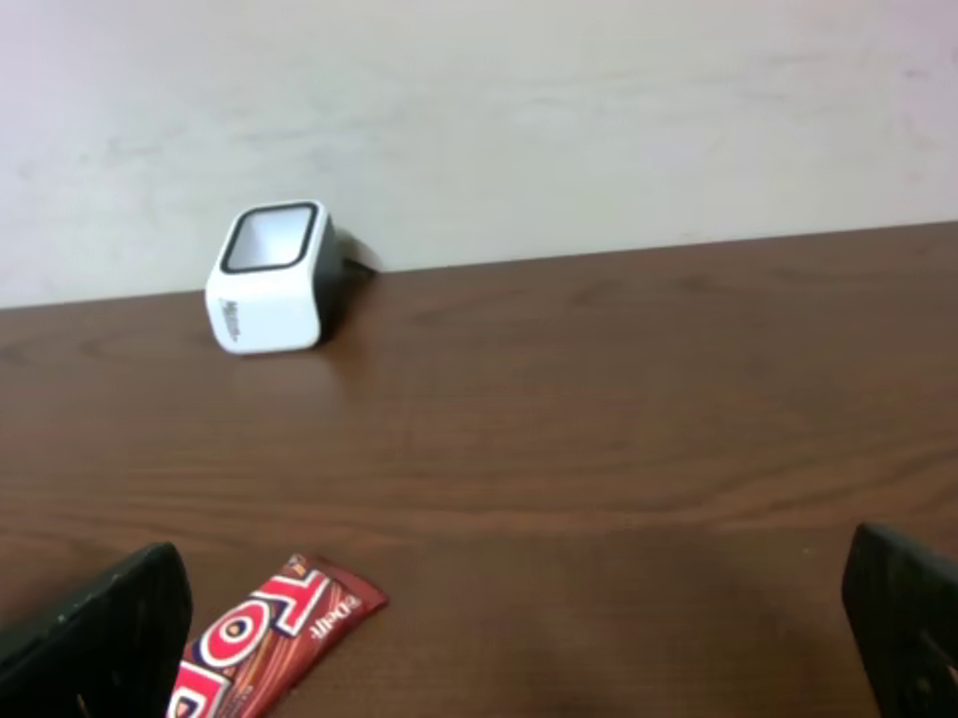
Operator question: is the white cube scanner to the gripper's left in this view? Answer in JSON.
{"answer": true}
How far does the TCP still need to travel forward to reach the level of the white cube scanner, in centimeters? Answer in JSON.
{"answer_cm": 37.8}
